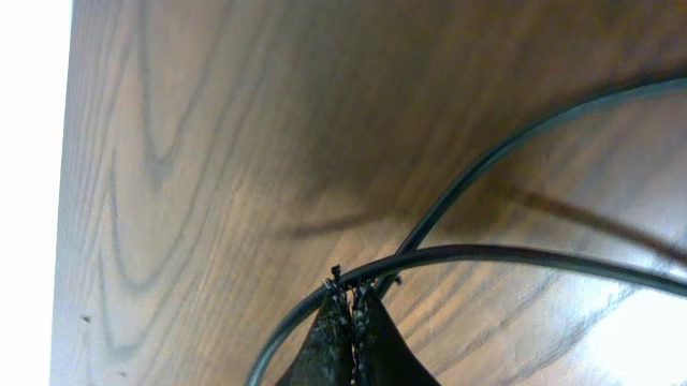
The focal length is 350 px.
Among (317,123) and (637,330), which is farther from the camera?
(317,123)

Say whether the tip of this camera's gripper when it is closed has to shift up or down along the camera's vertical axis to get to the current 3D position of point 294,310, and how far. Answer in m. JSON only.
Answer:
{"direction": "down", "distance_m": 0.021}

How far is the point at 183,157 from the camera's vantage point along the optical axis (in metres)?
0.19

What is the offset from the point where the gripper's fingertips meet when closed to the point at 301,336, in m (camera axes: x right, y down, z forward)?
(-0.019, 0.036, 0.074)

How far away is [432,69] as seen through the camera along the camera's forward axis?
113 mm

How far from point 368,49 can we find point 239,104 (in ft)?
0.22

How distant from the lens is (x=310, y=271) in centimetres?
15.9

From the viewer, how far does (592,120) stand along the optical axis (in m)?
0.10

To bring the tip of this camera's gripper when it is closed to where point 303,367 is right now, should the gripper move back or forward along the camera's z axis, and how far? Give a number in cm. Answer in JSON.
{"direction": "back", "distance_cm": 3.4}

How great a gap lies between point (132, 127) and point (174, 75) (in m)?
0.05

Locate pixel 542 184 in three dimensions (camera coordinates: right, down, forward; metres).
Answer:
(0.061, -0.002, 0.104)

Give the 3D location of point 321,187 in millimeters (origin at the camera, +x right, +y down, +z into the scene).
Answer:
(-8, -2, 146)

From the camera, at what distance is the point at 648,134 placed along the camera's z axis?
89 millimetres

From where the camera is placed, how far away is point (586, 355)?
0.354ft

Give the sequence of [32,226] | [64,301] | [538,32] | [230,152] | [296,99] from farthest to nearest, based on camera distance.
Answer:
[64,301] → [32,226] → [230,152] → [296,99] → [538,32]

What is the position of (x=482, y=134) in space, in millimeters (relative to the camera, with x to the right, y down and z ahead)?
(45, -18, 110)

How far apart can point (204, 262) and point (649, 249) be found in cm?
19.5

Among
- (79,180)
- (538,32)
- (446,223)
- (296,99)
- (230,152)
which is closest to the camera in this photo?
(538,32)

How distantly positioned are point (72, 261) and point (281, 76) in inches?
10.89

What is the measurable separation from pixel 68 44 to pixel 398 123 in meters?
0.23

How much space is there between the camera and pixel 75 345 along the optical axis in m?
0.33

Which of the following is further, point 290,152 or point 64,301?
point 64,301

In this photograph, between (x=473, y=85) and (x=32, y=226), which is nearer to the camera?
(x=473, y=85)

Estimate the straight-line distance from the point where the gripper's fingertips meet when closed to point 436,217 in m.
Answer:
0.05

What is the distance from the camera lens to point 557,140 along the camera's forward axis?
10.0 centimetres

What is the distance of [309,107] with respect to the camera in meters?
0.14

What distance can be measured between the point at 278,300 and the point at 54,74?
0.22 metres
